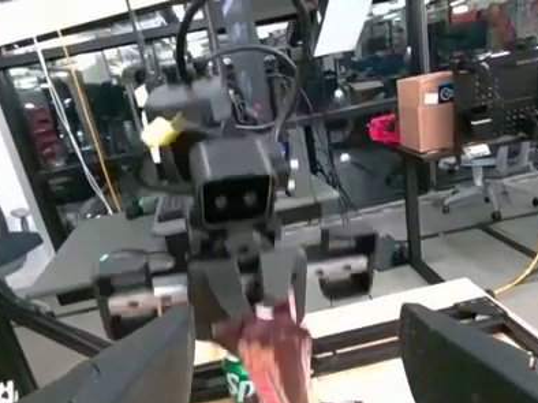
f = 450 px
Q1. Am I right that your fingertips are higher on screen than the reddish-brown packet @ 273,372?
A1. yes

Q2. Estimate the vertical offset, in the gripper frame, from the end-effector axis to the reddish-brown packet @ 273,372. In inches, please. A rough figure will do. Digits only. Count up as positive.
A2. -3

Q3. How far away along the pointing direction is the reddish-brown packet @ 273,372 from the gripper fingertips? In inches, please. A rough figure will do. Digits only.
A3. 3

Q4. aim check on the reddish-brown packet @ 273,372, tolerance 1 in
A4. no

